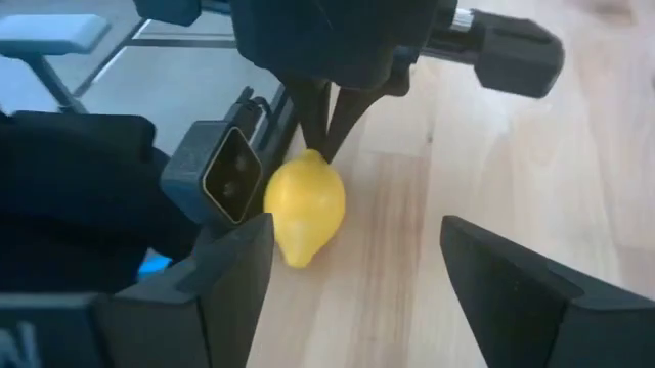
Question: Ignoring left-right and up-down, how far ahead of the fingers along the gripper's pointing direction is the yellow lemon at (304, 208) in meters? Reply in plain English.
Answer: Still 0.051 m.

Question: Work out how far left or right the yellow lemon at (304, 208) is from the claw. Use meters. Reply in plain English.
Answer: Roughly 0.022 m left for the yellow lemon at (304, 208).

